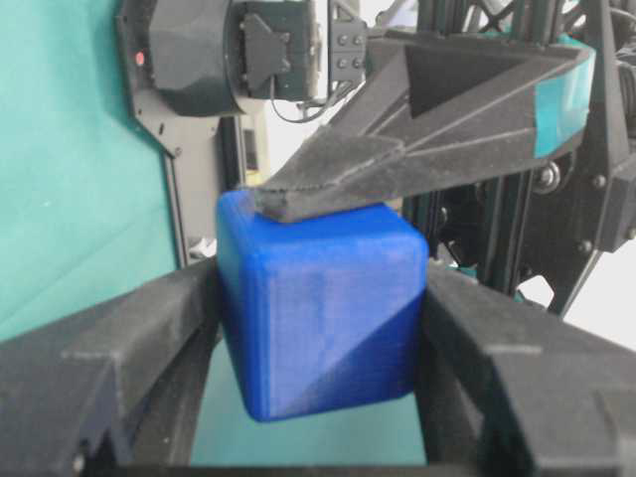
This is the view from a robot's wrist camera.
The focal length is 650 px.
The depth of the point at (227, 129) exceeds that of the point at (534, 268) by 18.7 inches.
The point at (288, 170) has a depth from the camera of 5.7 inches.
Of the point at (312, 248) and the point at (620, 388), the lower depth value goes to the point at (620, 388).
The point at (581, 443) is at a depth of 3.1 inches.
